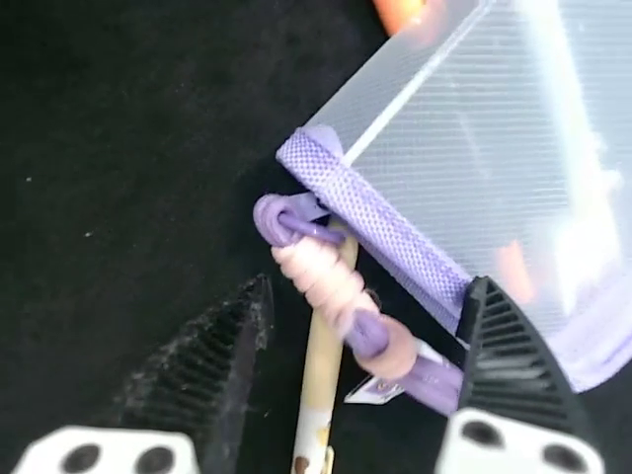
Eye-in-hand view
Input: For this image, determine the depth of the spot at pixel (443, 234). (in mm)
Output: Somewhere near 154 mm.
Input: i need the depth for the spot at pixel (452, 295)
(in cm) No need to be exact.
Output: I'd say 12 cm.
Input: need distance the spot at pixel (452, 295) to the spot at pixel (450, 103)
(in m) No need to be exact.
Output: That's roughly 0.06 m.
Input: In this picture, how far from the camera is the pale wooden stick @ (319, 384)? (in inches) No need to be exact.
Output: Roughly 6 in from the viewpoint.
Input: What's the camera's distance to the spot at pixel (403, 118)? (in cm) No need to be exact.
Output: Roughly 14 cm from the viewpoint.
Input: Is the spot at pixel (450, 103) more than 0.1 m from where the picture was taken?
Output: yes
